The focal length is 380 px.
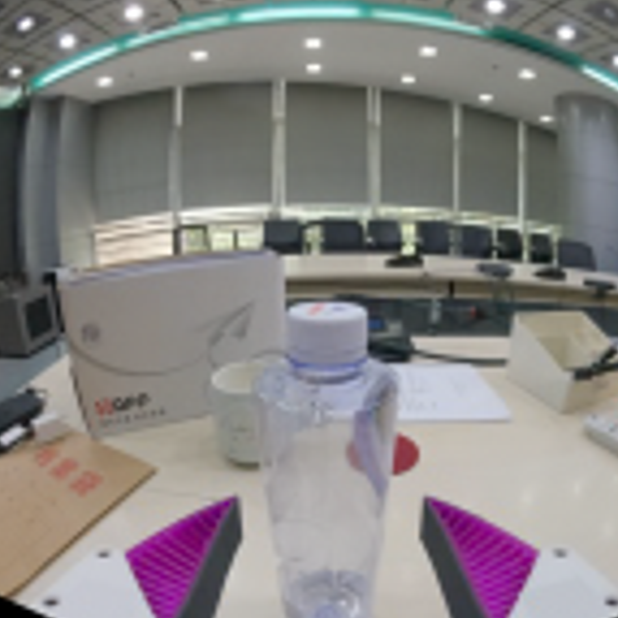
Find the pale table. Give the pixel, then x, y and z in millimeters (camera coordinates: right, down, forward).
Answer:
[542,507], at (245, 202, 299)

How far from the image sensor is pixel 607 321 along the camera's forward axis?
196.7cm

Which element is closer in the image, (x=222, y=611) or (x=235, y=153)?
(x=222, y=611)

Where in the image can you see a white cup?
(248, 408)

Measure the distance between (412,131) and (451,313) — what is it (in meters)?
4.036

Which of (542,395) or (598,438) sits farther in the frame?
(542,395)

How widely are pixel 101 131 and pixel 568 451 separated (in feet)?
19.315

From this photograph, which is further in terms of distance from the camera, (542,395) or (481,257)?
(481,257)

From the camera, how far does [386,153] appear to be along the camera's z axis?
5.088m

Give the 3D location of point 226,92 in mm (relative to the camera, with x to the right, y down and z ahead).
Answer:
(-1177, -3056, 4549)

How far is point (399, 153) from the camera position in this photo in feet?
16.754

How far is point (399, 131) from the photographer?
5.027 meters

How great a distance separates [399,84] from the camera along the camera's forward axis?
4.544 m

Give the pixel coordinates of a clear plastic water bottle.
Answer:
(330, 486)

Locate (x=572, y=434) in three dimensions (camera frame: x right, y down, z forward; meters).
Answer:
(0.379, 0.169, 0.424)

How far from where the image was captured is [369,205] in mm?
5224

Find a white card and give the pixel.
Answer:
(460, 395)

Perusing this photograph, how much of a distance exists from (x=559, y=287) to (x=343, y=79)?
4.255 m

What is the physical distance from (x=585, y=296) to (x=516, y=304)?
0.495 m

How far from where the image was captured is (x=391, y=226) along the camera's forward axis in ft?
16.155

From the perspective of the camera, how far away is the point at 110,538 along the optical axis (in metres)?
0.280
